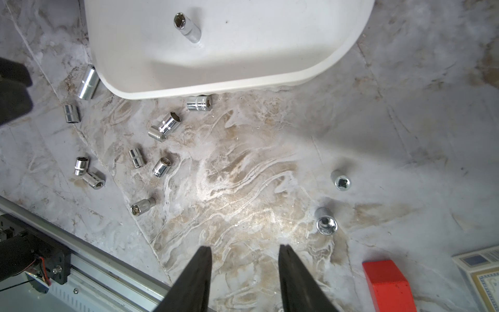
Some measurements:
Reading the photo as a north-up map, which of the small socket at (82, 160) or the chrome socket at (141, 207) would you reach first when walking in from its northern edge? the small socket
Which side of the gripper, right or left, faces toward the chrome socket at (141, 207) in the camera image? left
